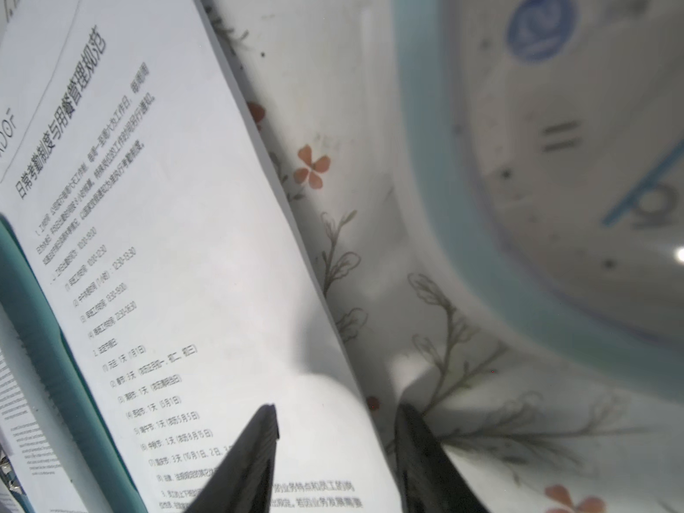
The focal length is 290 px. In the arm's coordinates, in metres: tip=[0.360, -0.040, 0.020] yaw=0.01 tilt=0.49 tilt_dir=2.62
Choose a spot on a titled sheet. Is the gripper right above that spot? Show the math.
Titled sheet: pixel (109, 145)
Going straight down, the gripper lands at: (344, 401)
Gap right in the picture ≈ -0.107 m
Gap up in the picture ≈ 0.084 m
Picture right, in the arm's axes = (cos(yaw), sin(yaw)) = (cos(0.01), sin(0.01)) = (1.000, 0.010)
Picture up, in the arm's axes = (-sin(yaw), cos(yaw)) = (-0.010, 1.000)
Move = gap right × picture right + gap up × picture up = -0.107 × (1.000, 0.010) + 0.084 × (-0.010, 1.000) = (-0.108, 0.083) m
New position = tip + move = (0.360, -0.040) + (-0.108, 0.083) = (0.252, 0.043) m
Length of the move = √((-0.108)² + 0.083²) = 0.136 m
Lined up (within 0.02 m)? 0.136 ≥ 0.02, so no
